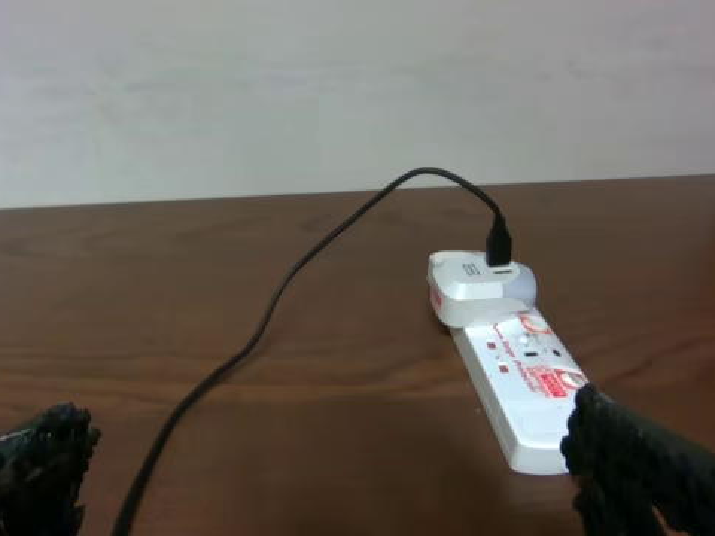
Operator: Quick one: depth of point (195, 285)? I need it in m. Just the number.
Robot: 0.442
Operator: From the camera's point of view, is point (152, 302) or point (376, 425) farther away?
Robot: point (152, 302)
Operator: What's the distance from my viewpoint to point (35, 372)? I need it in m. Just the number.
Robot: 0.341
